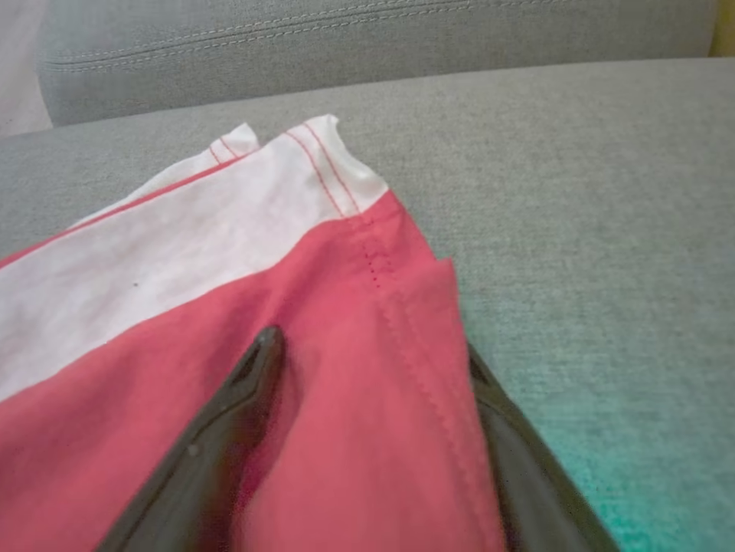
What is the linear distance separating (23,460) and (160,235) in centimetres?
6.7

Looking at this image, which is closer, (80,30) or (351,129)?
(351,129)

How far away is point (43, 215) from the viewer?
5.51 inches

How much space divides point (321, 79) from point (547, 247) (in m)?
0.240

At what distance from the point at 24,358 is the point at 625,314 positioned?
0.524ft

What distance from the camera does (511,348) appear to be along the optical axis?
96mm

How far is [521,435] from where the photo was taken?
0.070 meters

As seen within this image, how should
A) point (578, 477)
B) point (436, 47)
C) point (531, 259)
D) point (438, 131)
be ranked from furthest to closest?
point (436, 47)
point (438, 131)
point (531, 259)
point (578, 477)

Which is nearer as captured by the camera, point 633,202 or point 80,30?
point 633,202

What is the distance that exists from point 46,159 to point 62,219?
1.80 inches

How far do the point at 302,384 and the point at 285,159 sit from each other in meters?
0.071

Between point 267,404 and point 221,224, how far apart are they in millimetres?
60

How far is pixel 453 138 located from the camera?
139 millimetres

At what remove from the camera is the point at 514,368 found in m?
0.094

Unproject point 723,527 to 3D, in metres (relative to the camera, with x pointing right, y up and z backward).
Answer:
(0.074, -0.052, -0.073)

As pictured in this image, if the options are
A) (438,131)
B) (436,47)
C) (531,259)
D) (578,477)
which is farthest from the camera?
(436,47)

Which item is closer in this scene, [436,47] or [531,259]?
[531,259]

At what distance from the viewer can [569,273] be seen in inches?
4.19

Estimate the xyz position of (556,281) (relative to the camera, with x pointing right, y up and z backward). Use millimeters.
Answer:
(52, -2, -105)

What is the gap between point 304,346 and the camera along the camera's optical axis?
0.093m

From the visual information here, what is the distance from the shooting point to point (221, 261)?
4.30 inches

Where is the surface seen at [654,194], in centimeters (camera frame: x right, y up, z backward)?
(8.7, 2.5, -11.9)

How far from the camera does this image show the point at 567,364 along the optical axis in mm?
93
